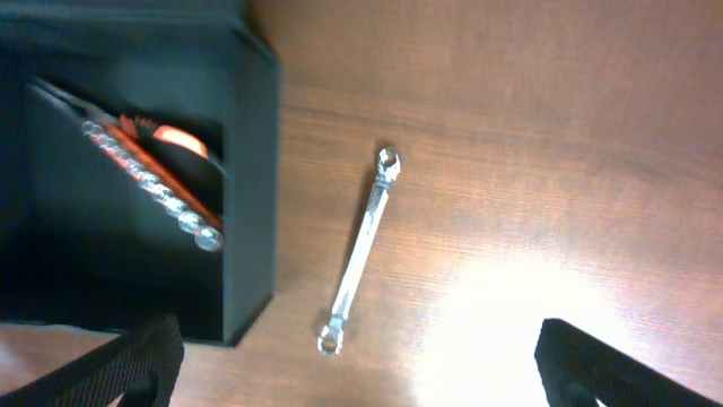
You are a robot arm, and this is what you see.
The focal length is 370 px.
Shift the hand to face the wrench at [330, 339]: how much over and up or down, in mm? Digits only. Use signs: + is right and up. -23, -153
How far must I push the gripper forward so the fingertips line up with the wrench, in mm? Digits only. 151
